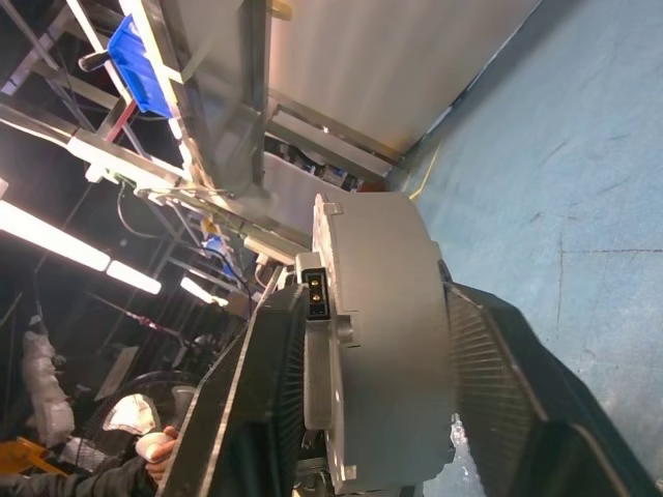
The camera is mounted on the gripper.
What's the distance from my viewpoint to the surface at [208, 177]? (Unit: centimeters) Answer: It's roughly 78.8 centimeters from the lens.
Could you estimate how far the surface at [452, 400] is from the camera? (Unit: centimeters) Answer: Looks like 8.7 centimeters.
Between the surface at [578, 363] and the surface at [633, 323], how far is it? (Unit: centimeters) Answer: About 3.4 centimeters.
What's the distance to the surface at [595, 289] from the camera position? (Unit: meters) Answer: The camera is 0.219 meters from the surface at [595, 289].
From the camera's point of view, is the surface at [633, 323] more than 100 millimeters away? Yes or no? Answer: Yes.
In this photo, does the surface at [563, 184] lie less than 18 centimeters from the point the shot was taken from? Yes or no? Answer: No.
